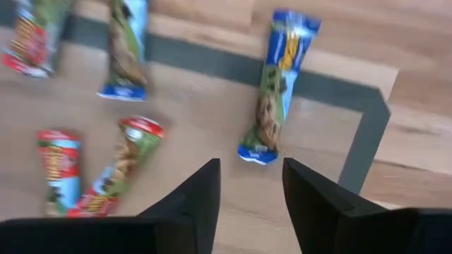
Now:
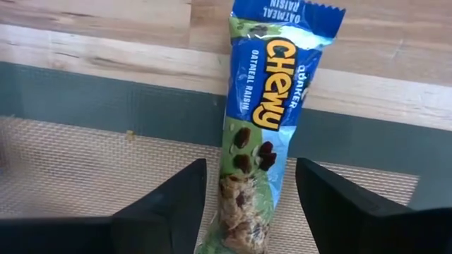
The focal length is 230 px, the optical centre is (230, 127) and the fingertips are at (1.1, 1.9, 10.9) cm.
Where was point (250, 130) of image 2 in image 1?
[276, 71]
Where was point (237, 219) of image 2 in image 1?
[265, 117]
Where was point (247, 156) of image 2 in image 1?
[274, 83]
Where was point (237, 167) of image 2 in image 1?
[268, 88]
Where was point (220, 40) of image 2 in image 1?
[264, 31]
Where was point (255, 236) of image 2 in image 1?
[273, 132]
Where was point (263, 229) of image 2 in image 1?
[278, 130]
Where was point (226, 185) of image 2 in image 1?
[263, 99]
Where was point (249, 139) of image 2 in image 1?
[276, 75]
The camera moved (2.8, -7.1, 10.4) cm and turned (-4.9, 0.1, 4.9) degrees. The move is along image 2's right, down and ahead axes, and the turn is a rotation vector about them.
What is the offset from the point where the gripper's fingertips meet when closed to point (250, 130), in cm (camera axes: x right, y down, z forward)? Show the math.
Same point in image 1: (276, 71)
Lens distortion: small
With the camera's turn undone = (276, 71) rotated by (4.9, -0.1, -4.9) degrees = (271, 46)
Disparity in y = 46 − 130 = -84 px
Pixels from centre = 46 − 127 = -81 px
Depth = (focal length × move down − pixels from centre × move ahead) / disparity = (230 × (-7.1) − (-81) × 10.4) / (-84) = (-1633 − (-842.4)) / (-84) = -790.6 / (-84) = 9.4 cm
Right of the camera = (x − centre x) × depth / focal length = (250 − 230) × 9.4 / 230 = 0.8 cm
Down from the camera = (y − centre y) × depth / focal length = (130 − 127) × 9.4 / 230 = 0.1 cm
From the fingertips = (right, down, depth) − fingertips = (0.8, 0.1, 9.4) − (1.1, 1.9, 10.9) = (-0.3, -1.8, -1.5) cm
Between the fingers? no
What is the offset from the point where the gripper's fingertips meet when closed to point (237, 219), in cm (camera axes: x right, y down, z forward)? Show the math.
Same point in image 1: (265, 117)
Lens distortion: small
With the camera's turn undone = (265, 117) rotated by (4.9, -0.1, -4.9) degrees = (263, 94)
Disparity in y = 94 − 219 = -125 px
Pixels from centre = 94 − 127 = -33 px
Depth = (focal length × move down − pixels from centre × move ahead) / disparity = (230 × (-7.1) − (-33) × 10.4) / (-125) = (-1633 − (-343.2)) / (-125) = -1289.8 / (-125) = 10.3 cm
Right of the camera = (x − centre x) × depth / focal length = (237 − 230) × 10.3 / 230 = 0.3 cm
Down from the camera = (y − centre y) × depth / focal length = (219 − 127) × 10.3 / 230 = 4.1 cm
From the fingertips = (right, down, depth) − fingertips = (0.3, 4.1, 10.3) − (1.1, 1.9, 10.9) = (-0.8, 2.2, -0.6) cm
Between the fingers? no
